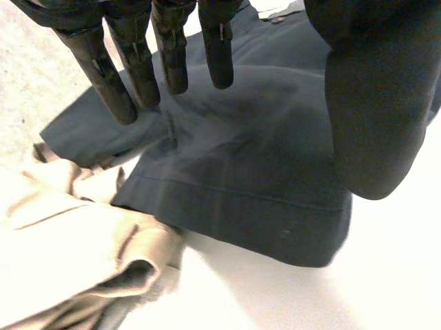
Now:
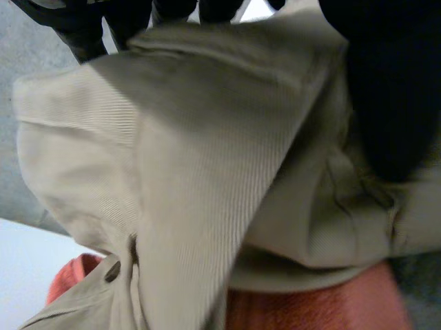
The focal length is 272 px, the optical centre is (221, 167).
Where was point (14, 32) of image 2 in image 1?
out of view
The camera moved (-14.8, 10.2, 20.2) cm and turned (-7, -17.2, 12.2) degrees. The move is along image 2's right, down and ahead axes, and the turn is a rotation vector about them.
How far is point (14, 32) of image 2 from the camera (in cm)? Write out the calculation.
Match in image 1: out of view, so can't triangulate
Estimated depth ≈ 36.6 cm
